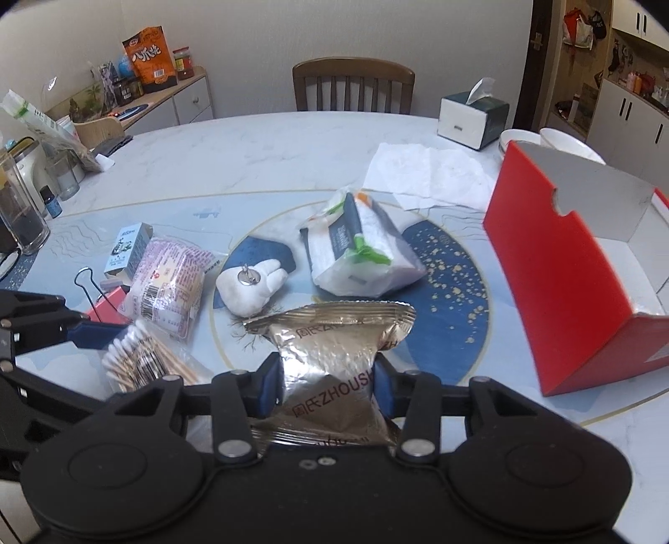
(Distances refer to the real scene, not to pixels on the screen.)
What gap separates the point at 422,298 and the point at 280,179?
0.798 ft

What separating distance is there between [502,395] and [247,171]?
0.416 metres

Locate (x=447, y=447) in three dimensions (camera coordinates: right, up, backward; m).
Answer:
(0.078, -0.105, -0.174)

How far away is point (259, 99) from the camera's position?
108.4cm

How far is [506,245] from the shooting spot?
267mm

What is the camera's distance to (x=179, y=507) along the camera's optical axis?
3.7 centimetres

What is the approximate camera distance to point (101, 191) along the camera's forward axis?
16.70 inches

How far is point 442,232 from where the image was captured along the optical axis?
31.2 centimetres

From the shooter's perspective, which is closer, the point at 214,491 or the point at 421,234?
the point at 214,491

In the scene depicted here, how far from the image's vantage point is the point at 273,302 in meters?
0.259

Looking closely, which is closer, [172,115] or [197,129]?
[197,129]

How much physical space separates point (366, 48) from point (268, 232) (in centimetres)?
103.7

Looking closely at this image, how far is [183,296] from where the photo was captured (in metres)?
0.229

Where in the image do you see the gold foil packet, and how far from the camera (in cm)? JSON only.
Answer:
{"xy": [334, 359], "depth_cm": 13.2}

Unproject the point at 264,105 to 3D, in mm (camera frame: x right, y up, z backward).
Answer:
(-258, 739, -1107)

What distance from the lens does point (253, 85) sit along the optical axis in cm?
103.6

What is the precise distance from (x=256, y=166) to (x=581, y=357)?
436 millimetres

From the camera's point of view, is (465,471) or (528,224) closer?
(465,471)
